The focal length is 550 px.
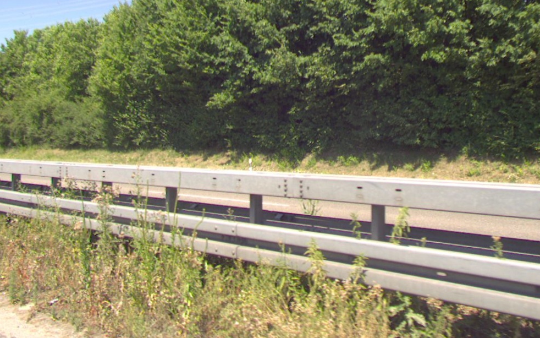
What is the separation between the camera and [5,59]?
240ft

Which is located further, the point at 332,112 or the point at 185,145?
the point at 185,145

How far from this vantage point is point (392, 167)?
28338mm

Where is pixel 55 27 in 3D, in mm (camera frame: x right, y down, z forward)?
(-27223, -17490, 69281)

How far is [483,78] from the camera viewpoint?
82.3 feet

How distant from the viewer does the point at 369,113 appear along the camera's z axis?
2919 centimetres

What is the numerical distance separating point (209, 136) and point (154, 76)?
21.1 feet

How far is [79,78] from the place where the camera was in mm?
54464

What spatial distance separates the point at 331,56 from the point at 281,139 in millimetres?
7093

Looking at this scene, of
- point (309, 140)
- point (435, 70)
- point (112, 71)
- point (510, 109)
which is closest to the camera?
point (510, 109)

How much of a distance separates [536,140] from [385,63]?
7539mm

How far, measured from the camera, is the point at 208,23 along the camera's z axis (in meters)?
36.2

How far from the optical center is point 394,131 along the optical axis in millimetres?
29024

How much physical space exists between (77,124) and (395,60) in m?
33.4

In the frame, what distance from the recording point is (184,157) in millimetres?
40748

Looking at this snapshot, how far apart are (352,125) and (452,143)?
6.25 metres

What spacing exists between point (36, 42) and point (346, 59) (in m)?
57.3

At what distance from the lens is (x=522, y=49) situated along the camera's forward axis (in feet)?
75.1

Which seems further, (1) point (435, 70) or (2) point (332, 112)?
(2) point (332, 112)

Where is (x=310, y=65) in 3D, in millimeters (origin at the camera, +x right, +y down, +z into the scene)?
(2238, -5536, 29966)

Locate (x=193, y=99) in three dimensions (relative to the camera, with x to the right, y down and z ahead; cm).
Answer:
(-538, -473, 3852)

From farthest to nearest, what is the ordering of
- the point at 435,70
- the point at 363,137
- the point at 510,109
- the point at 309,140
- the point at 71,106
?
the point at 71,106
the point at 309,140
the point at 363,137
the point at 435,70
the point at 510,109

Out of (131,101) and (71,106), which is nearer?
(131,101)
